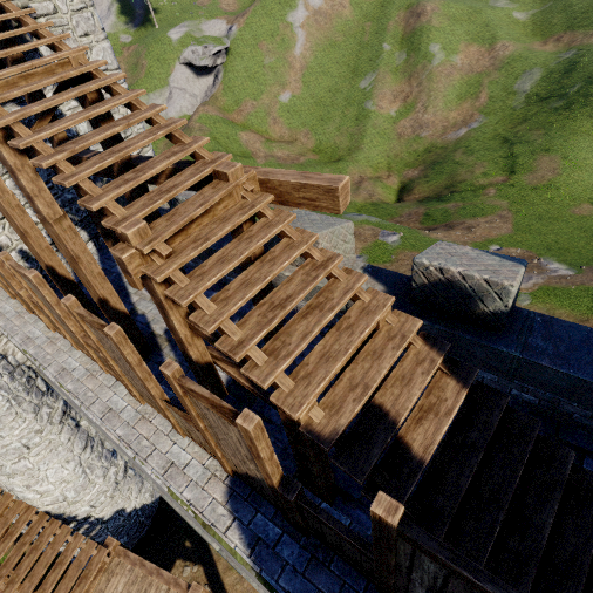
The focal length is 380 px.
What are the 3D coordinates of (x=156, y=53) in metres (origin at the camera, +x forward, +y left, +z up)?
(51.31, 20.68, 35.80)

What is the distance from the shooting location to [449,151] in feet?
139

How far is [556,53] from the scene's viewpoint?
145 ft

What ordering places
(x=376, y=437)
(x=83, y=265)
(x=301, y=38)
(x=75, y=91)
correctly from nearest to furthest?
(x=376, y=437) < (x=75, y=91) < (x=83, y=265) < (x=301, y=38)

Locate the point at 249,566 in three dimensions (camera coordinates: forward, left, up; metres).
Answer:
(4.17, 0.52, -2.84)

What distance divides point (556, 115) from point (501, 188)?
39.6 feet

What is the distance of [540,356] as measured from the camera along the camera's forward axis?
5397mm

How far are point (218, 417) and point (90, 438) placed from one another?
10.3 metres

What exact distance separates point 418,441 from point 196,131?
161 feet

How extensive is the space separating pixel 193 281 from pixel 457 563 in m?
3.04

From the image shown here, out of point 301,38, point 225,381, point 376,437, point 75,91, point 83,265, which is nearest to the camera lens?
point 376,437

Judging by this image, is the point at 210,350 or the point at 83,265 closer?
the point at 210,350

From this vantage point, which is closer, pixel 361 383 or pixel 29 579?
pixel 361 383

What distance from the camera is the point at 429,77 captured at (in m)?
47.4

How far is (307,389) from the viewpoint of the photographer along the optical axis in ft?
12.1

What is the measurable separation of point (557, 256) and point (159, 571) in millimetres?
29326

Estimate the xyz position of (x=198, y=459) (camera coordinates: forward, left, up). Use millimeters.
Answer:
(5021, 1308, -2128)

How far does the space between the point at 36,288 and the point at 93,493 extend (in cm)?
904

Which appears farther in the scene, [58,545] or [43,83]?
[58,545]

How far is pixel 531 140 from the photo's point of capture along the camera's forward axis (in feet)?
126

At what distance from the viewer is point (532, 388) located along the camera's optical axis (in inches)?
225

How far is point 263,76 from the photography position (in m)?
51.8

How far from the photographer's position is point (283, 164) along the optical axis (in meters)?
44.9
